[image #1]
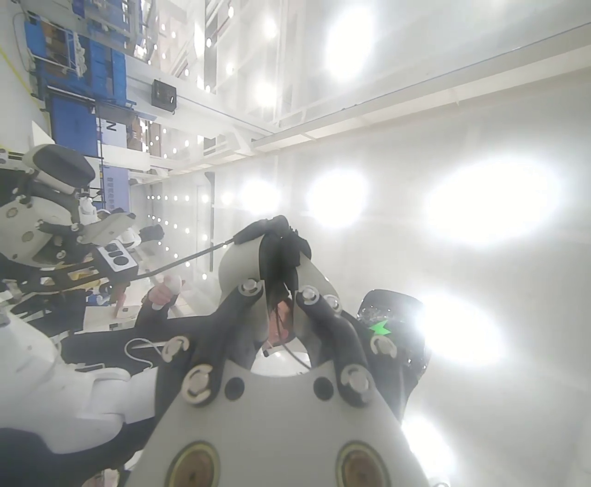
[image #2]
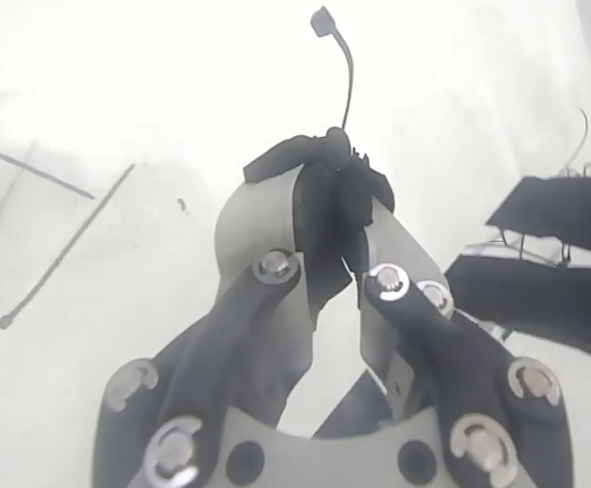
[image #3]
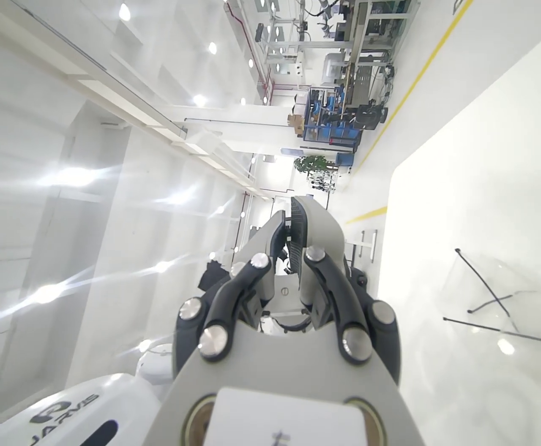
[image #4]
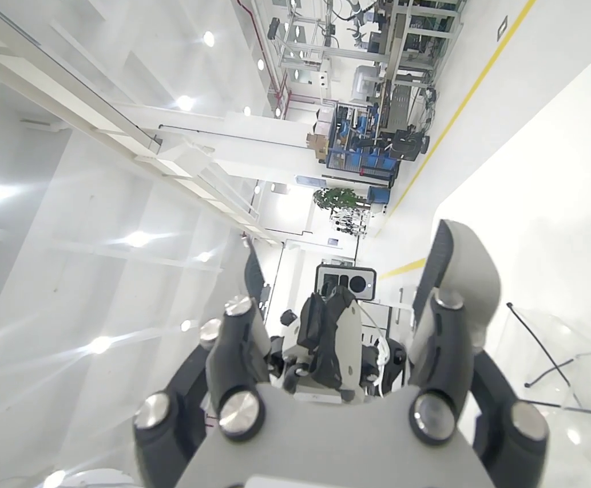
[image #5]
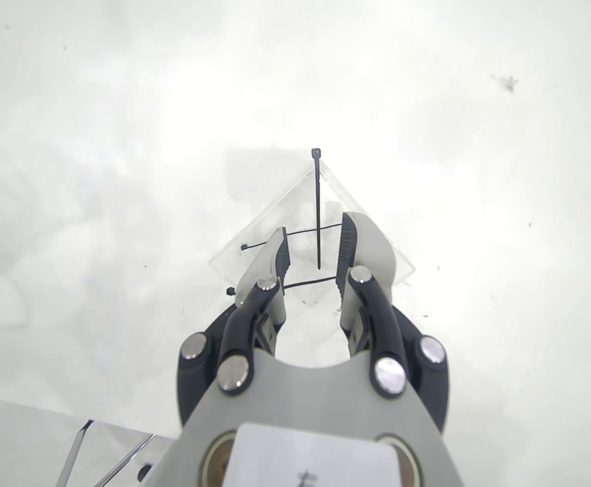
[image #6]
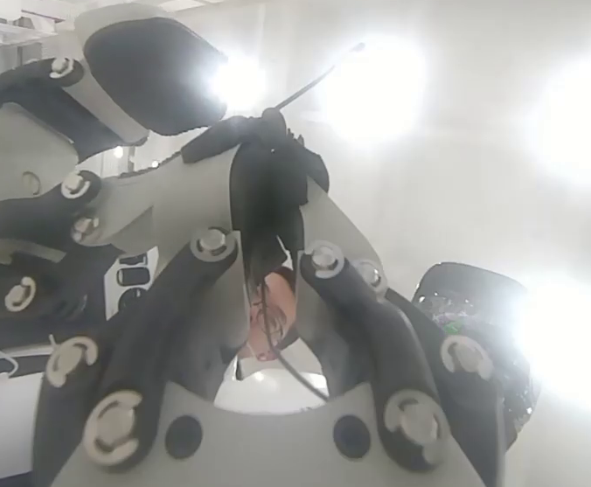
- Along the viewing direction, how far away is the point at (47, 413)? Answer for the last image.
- Around 0.07 m
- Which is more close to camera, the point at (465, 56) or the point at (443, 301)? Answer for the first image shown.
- The point at (465, 56)
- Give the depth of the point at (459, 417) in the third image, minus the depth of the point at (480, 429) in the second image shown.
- 0.18 m
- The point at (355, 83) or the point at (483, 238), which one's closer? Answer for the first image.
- The point at (483, 238)
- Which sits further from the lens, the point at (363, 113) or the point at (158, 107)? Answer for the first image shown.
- The point at (158, 107)
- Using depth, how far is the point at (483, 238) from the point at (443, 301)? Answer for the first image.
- Around 0.70 m
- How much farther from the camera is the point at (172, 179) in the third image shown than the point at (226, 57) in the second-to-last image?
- 4.87 m
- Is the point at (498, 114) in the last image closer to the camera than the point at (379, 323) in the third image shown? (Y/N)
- N
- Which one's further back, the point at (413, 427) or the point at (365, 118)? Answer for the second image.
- The point at (365, 118)
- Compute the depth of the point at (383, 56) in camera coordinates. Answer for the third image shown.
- Around 3.31 m
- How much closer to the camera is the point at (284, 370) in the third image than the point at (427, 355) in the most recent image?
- 0.03 m
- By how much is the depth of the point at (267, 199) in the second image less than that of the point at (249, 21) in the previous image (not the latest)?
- 0.03 m
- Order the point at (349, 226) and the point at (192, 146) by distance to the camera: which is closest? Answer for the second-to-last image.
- The point at (349, 226)
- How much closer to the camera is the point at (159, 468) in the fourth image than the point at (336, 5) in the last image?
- 2.60 m
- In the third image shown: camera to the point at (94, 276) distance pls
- Around 3.61 m
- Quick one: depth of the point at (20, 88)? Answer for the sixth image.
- Around 0.12 m
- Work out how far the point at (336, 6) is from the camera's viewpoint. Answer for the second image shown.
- Around 0.27 m
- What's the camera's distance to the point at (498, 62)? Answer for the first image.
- Around 1.39 m
